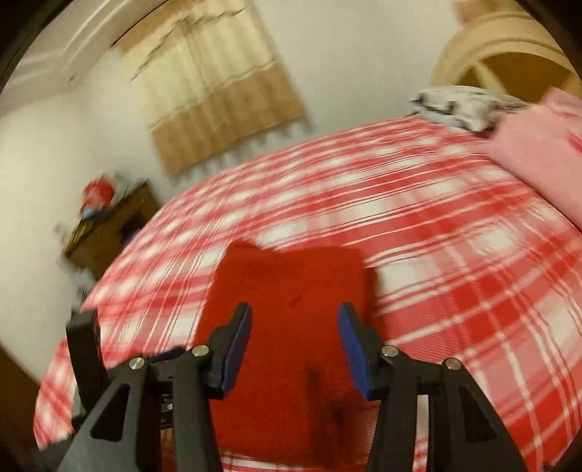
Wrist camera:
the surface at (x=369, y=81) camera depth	136.9cm
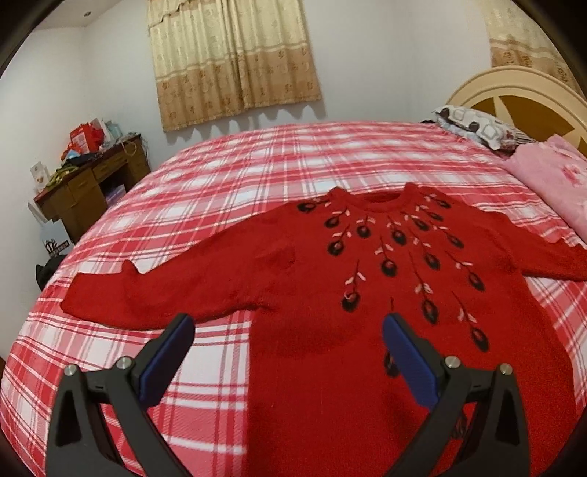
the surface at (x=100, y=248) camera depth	36.0cm
